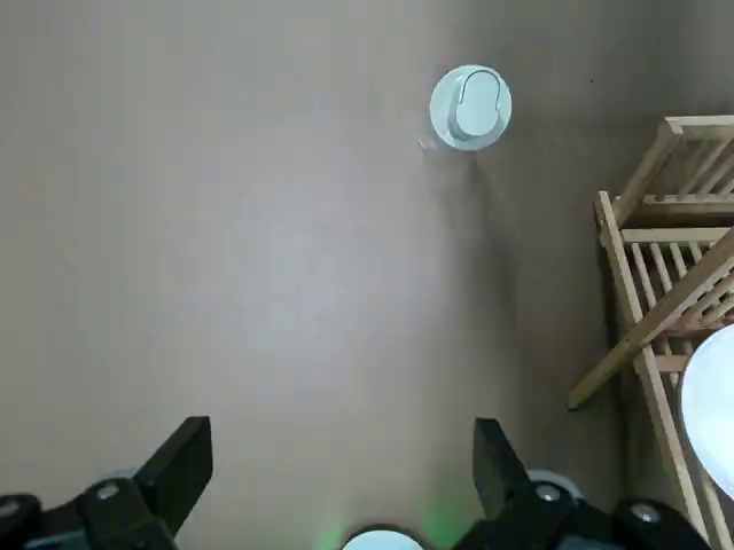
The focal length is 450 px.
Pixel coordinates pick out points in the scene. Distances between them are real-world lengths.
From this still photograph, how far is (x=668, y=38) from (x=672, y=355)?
1.185ft

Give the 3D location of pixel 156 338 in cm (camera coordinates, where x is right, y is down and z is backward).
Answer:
(-30.1, 8.1, -62.8)

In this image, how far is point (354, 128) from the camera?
21.38 inches

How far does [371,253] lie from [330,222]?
6.6 cm

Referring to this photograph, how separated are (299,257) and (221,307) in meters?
0.133

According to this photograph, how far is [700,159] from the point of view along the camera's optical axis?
0.479 meters

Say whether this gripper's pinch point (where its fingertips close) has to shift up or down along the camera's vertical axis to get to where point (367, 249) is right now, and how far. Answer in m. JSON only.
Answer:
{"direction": "up", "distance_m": 0.093}

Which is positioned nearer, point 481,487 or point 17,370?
point 481,487

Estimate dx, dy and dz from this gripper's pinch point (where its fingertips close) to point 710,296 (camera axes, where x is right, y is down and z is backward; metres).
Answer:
(0.314, -0.037, -0.238)

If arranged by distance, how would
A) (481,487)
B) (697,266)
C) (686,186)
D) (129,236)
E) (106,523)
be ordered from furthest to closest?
1. (129,236)
2. (686,186)
3. (697,266)
4. (481,487)
5. (106,523)

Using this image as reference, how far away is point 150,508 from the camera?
0.106 metres

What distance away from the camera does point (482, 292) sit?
23.36 inches

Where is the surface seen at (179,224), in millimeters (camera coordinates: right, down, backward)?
(-249, -76, -583)

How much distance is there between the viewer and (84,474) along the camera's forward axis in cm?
68.9

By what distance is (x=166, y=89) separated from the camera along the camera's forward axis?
1.769 ft

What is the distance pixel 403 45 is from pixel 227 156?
0.251 meters

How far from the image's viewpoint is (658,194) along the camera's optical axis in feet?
1.679

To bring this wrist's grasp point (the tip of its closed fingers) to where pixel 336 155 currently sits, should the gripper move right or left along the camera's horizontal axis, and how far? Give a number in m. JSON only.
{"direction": "left", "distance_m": 0.032}

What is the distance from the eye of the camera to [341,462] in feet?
2.200

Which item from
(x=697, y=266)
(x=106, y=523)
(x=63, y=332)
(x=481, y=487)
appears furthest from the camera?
(x=63, y=332)

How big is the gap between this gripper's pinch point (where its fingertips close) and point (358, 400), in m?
0.502

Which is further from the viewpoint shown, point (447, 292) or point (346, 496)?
point (346, 496)

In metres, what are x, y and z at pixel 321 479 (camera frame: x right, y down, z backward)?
(-0.073, 0.304, -0.680)

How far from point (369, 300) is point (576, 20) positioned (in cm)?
41.4

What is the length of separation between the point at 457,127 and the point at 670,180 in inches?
13.28

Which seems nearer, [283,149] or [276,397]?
[283,149]

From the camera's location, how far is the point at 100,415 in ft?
2.170
